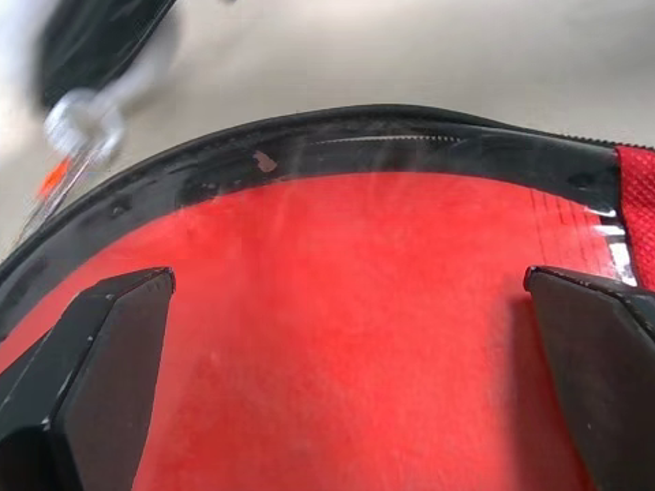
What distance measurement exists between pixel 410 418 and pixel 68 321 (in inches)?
2.42

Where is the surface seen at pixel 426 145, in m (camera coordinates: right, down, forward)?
(0.024, -0.024, 0.133)

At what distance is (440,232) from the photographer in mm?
123

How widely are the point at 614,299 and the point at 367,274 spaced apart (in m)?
0.05

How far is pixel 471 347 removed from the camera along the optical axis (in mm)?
106

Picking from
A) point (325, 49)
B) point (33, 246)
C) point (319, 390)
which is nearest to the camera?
point (319, 390)

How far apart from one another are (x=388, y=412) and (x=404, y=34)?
0.460 feet

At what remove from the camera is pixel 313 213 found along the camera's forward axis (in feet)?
0.43

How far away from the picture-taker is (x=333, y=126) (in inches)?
5.46

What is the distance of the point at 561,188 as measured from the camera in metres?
0.12

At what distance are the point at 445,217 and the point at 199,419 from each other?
0.226 feet

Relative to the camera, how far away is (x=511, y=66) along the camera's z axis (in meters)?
0.17

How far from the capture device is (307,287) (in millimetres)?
120

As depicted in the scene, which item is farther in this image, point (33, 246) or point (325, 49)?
point (325, 49)

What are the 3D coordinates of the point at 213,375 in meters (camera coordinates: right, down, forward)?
(-0.023, 0.027, 0.110)

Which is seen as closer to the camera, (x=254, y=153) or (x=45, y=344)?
(x=45, y=344)

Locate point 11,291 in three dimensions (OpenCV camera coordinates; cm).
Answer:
(-7.7, 1.1, 12.8)

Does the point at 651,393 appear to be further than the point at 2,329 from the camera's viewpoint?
No

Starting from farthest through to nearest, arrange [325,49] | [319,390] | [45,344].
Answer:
[325,49], [319,390], [45,344]

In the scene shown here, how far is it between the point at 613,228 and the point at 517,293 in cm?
2.6

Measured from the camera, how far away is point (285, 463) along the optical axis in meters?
0.10

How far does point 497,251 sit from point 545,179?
21 mm

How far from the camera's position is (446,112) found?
0.13 meters
